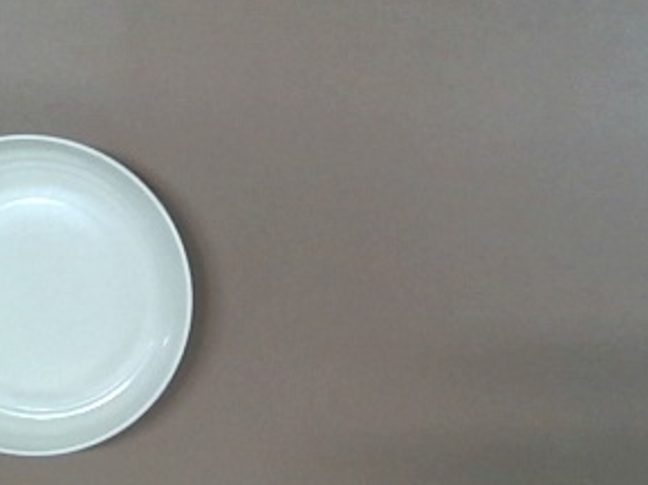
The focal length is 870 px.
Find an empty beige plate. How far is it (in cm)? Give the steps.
Pixel: (30, 293)
Edge pixels: (31, 135), (31, 454)
Size in the image = 454 - 135 = 319 px
Real size ≈ 19.9 cm
Depth = focal length · real size / size in the image = 870 · 19.9 / 319 = 54.3 cm
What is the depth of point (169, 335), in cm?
53.9
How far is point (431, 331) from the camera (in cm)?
55.2
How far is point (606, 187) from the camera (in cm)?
54.1
